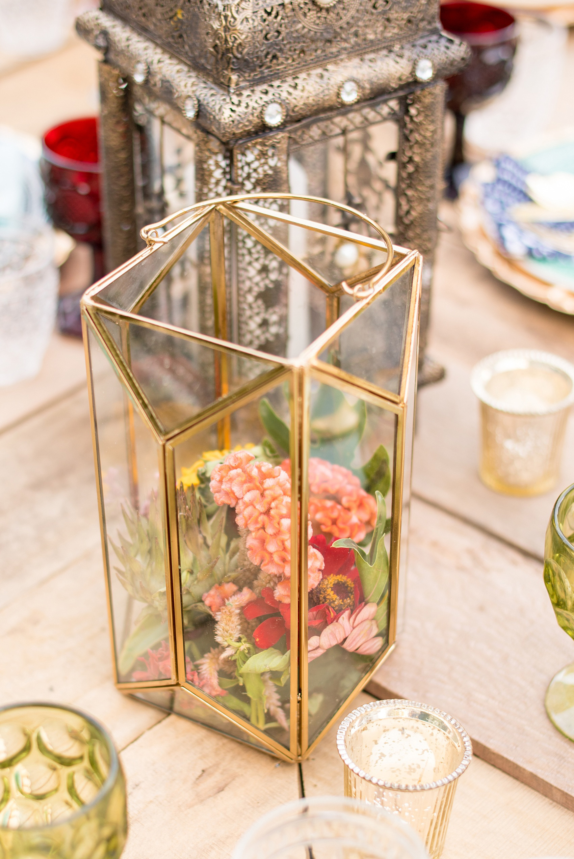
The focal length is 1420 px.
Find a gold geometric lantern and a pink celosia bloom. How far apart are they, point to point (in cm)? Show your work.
Gold geometric lantern: pixel (254, 467), depth ≈ 60.3 cm
Pink celosia bloom: pixel (263, 515), depth ≈ 59.9 cm
Gap across the image ≈ 2.1 cm
Depth gap = 60.3 − 59.9 = 0.4 cm
Straight-line distance = √(gap across the image² + depth gap²) = √(2.1² + 0.4²) = 2.1 cm
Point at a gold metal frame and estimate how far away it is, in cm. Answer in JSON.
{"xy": [245, 395], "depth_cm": 55.8}
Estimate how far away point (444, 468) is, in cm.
81.7
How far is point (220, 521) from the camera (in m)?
0.611
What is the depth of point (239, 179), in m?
0.705
